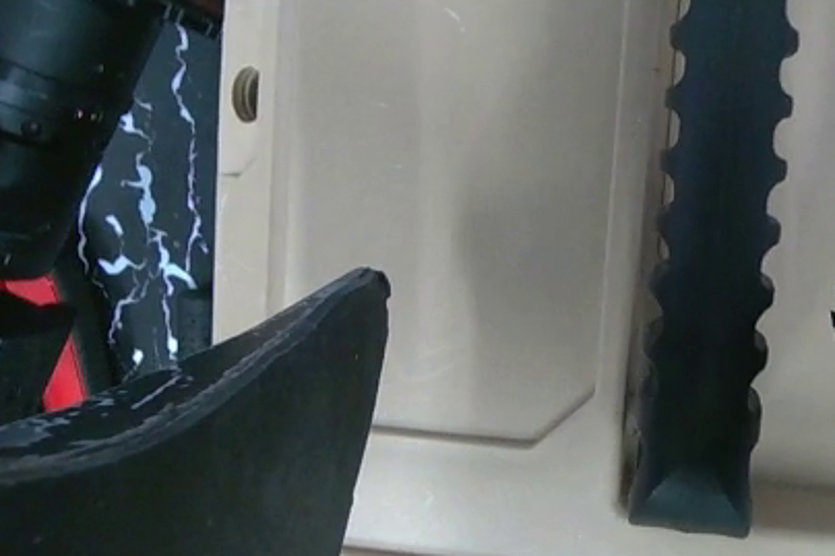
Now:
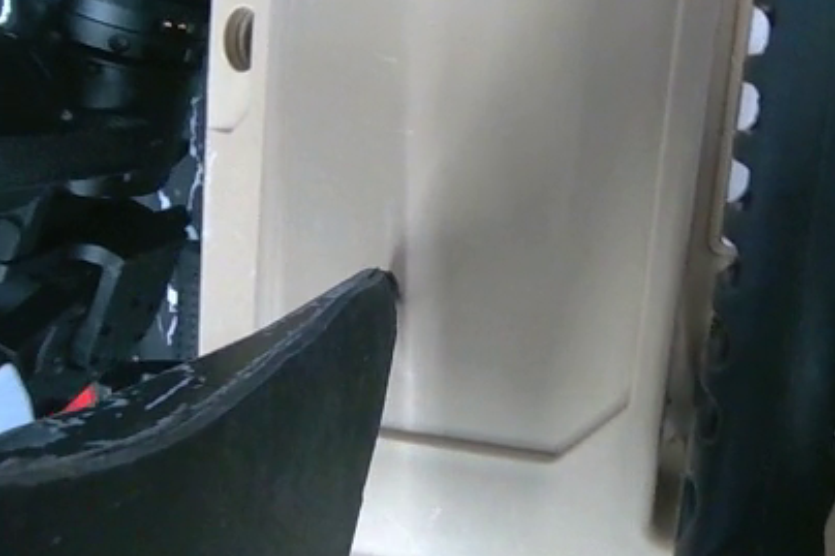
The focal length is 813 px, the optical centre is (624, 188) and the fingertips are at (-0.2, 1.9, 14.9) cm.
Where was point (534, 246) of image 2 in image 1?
[504, 260]
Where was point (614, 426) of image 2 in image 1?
[582, 414]
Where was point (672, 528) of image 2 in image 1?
[630, 488]
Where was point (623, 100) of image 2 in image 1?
[576, 132]
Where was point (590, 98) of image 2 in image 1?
[548, 131]
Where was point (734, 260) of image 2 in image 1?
[669, 252]
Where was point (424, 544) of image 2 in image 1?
[420, 529]
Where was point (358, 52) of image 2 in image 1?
[352, 101]
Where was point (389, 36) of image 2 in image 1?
[378, 86]
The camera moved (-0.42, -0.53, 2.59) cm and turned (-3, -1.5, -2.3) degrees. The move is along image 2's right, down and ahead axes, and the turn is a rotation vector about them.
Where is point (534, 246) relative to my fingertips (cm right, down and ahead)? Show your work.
Match in image 1: (504, 260)
Lens distortion: small
Corrected for the turn = (504, 260) rotated by (3, 1.5, 2.3) degrees = (524, 213)
Disparity in y = 213 − 246 = -33 px
Pixels from centre = 213 − 188 = 25 px
Depth = (focal length × move down − pixels from centre × move ahead) ÷ disparity = (813 × (-0.53) − 25 × 2.59) ÷ (-33) = (-430.89 − 64.75) ÷ (-33) = -495.64 ÷ (-33) = 15.0 cm
Right of the camera = (x − centre x) × depth ÷ focal length = (534 − 624) × 15.0 ÷ 813 = -1.7 cm
Down from the camera = (y − centre y) × depth ÷ focal length = (246 − 188) × 15.0 ÷ 813 = 1.1 cm
From the fingertips = (right, down, depth) − fingertips = (-1.7, 1.1, 15.0) − (-0.2, 1.9, 14.9) = (-1.5, -0.8, 0.1) cm
Between the fingers? maybe
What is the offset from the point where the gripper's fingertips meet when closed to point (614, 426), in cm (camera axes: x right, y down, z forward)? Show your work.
Match in image 1: (582, 414)
Lens distortion: small
Corrected for the turn = (582, 414) rotated by (3, 1.5, 2.3) degrees = (596, 367)
Disparity in y = 367 − 426 = -59 px
Pixels from centre = 367 − 188 = 179 px
Depth = (focal length × move down − pixels from centre × move ahead) ÷ disparity = (813 × (-0.53) − 179 × 2.59) ÷ (-59) = (-430.89 − 463.61) ÷ (-59) = -894.5 ÷ (-59) = 15.2 cm
Right of the camera = (x − centre x) × depth ÷ focal length = (614 − 624) × 15.2 ÷ 813 = -0.2 cm
Down from the camera = (y − centre y) × depth ÷ focal length = (426 − 188) × 15.2 ÷ 813 = 4.4 cm
From the fingertips = (right, down, depth) − fingertips = (-0.2, 4.4, 15.2) − (-0.2, 1.9, 14.9) = (0.0, 2.5, 0.3) cm
Between the fingers? no
